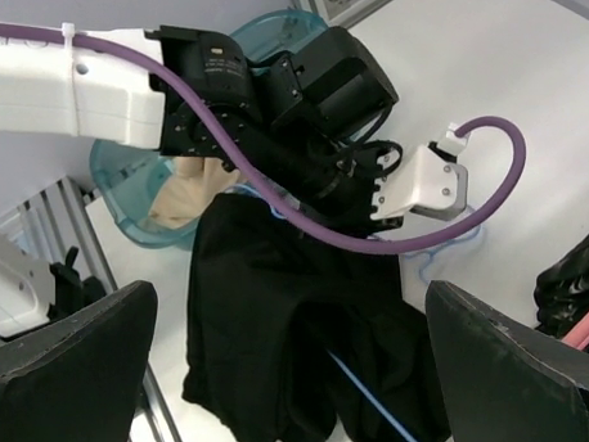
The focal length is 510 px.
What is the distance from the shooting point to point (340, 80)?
0.342m

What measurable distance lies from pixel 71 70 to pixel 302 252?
30.1cm

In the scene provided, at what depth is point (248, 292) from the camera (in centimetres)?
41.1

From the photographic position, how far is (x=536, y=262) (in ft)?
1.673

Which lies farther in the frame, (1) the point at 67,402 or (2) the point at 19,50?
(2) the point at 19,50

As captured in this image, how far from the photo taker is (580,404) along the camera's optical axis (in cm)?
6.9

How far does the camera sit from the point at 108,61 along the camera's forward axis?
0.300 metres

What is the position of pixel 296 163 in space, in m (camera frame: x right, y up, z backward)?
(0.002, 0.042, -0.374)

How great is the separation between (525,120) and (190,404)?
1.662ft

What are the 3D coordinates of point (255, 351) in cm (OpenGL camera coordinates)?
(-3.2, -10.5, -40.7)

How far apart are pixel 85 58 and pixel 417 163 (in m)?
0.242

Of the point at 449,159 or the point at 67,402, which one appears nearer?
the point at 67,402

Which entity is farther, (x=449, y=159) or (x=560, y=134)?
(x=560, y=134)

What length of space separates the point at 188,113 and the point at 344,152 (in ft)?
0.448

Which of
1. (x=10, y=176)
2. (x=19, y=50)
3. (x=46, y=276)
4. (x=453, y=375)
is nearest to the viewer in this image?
(x=453, y=375)

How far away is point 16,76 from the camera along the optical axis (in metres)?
0.279

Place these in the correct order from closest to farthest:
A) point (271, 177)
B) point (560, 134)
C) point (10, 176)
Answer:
point (271, 177) < point (560, 134) < point (10, 176)

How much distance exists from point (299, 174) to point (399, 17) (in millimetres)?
487

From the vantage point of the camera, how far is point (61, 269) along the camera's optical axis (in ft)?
1.706

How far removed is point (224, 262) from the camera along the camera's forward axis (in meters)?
0.453

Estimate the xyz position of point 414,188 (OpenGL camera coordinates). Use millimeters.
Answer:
(92, 25, -384)

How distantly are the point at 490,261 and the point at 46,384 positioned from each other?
0.505 meters

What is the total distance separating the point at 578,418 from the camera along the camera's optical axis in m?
0.070
